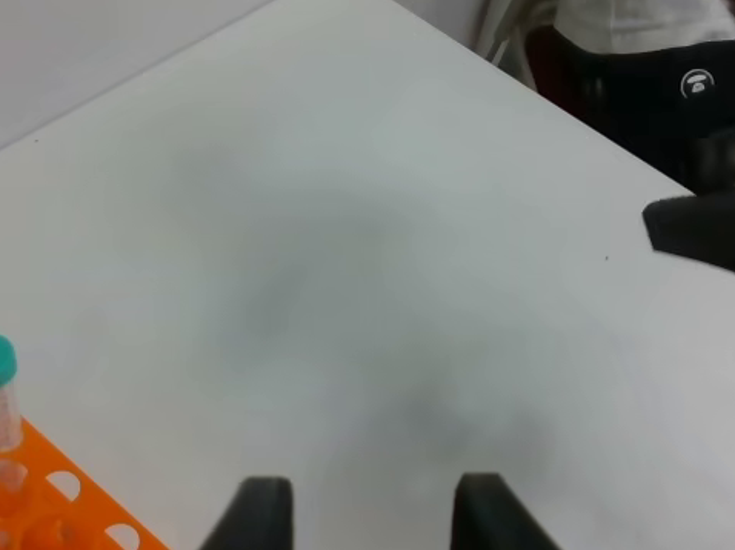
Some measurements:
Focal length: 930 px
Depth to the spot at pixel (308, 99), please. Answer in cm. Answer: 60.2 centimetres
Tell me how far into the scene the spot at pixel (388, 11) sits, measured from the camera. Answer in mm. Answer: 682 millimetres
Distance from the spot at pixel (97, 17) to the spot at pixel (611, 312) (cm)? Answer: 32.4 centimetres
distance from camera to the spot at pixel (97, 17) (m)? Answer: 0.502 metres
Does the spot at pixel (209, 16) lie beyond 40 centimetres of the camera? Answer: Yep
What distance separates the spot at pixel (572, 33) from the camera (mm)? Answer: 963 millimetres
